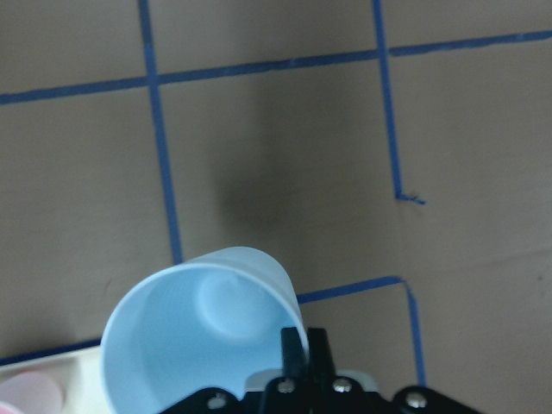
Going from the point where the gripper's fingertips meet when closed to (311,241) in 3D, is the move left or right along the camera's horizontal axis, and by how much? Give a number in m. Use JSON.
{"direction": "right", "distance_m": 0.024}

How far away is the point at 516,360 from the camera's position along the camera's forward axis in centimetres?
47.2

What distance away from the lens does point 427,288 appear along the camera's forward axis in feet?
1.508

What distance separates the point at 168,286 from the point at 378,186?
313 mm

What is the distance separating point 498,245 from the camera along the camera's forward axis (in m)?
0.472

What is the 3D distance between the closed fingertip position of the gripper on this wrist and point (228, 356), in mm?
69

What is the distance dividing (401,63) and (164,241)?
32.6cm

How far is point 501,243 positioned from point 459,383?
6.68 inches

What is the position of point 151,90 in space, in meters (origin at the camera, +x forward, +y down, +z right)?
(0.408, -0.121, -0.129)

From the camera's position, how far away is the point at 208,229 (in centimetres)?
41.5

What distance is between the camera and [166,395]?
17.7 centimetres

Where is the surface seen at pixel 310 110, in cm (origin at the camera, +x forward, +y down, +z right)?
(44.4, -10.9, 3.5)

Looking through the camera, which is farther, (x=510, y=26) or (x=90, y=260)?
(x=510, y=26)

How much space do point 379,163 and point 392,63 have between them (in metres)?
0.114

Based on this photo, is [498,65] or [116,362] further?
[498,65]

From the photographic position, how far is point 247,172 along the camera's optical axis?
0.429 m

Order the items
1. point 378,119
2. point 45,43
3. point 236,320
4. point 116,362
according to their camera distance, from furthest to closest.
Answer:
point 378,119 > point 45,43 > point 236,320 > point 116,362

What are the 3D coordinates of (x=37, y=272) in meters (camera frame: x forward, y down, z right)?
(0.384, 0.062, -0.231)

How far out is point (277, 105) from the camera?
437 millimetres

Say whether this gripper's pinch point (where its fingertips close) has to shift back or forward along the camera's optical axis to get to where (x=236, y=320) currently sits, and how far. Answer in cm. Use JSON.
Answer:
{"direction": "forward", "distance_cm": 6.5}

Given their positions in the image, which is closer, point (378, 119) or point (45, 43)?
point (45, 43)

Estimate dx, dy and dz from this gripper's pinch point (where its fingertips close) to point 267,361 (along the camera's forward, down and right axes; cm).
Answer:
(4.6, 2.2, -1.8)

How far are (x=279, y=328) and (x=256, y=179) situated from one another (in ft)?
0.769

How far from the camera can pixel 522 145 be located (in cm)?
48.0

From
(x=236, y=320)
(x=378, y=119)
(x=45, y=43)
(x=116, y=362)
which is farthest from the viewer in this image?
(x=378, y=119)

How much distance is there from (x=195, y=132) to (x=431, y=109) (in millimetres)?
268

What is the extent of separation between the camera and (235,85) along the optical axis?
424 millimetres
